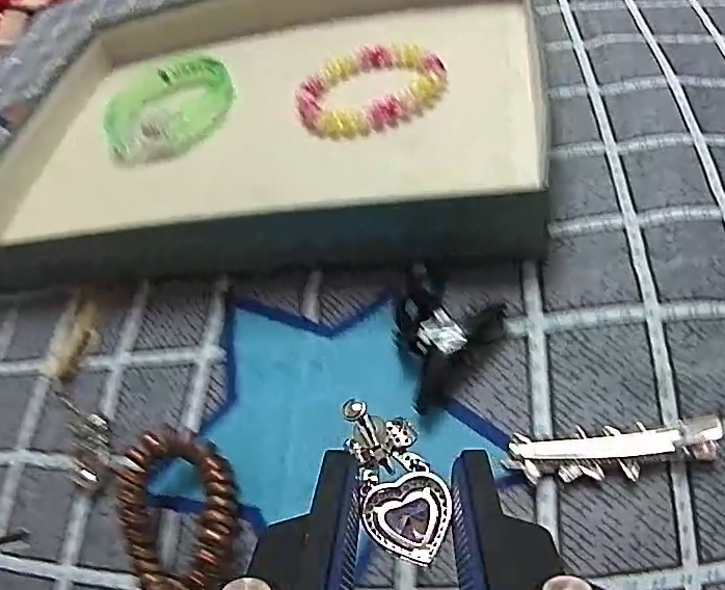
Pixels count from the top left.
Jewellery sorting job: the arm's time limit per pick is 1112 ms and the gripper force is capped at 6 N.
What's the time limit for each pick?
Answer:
1112 ms
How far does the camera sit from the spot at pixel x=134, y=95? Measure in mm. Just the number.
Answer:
358
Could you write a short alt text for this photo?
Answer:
A gripper's jaws at a silver heart-shaped piece of jewellery on a checked cloth, with other accessories and a tray of bracelets around it.
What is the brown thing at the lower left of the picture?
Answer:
It looks like a coiled or beaded brown bracelet or hair tie.
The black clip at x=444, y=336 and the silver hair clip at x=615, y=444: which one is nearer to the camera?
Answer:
silver hair clip
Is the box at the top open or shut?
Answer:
The box is open, with its pale inside showing.
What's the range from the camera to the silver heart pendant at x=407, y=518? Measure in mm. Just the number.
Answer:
119
